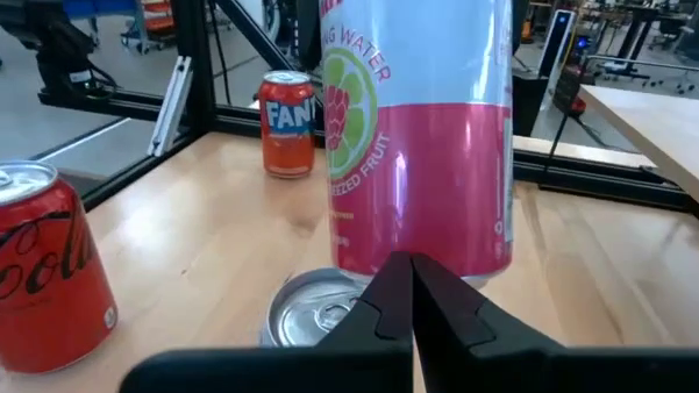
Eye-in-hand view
* **claw alignment to the can seen at <420, 138>:** 0.1 in to the right, 1.4 in up.
* **the can seen at <420, 138> approach depth from the jaw tips:** 0.4 in.
